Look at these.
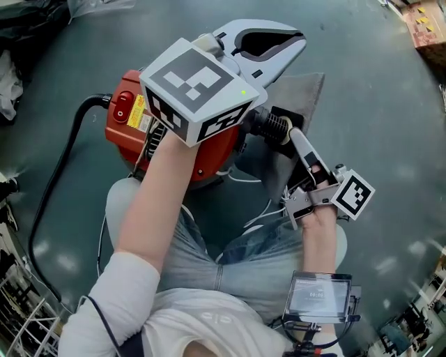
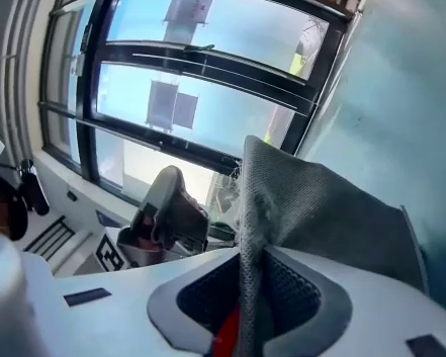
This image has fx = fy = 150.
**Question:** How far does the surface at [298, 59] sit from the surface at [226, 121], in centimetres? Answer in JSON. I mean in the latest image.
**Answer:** {"result_cm": 81.6}

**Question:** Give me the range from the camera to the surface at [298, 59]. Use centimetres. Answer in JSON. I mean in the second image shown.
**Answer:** {"result_cm": 91.7}

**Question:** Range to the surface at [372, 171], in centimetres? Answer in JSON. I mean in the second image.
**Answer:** {"result_cm": 37.0}

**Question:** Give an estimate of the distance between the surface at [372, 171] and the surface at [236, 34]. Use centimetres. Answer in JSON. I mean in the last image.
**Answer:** {"result_cm": 135.3}

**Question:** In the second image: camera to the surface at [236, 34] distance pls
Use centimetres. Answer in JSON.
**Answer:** {"result_cm": 94.7}

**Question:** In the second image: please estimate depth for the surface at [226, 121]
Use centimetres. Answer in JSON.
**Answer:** {"result_cm": 130.4}

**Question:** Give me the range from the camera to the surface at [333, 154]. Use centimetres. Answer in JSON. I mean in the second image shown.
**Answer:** {"result_cm": 65.9}

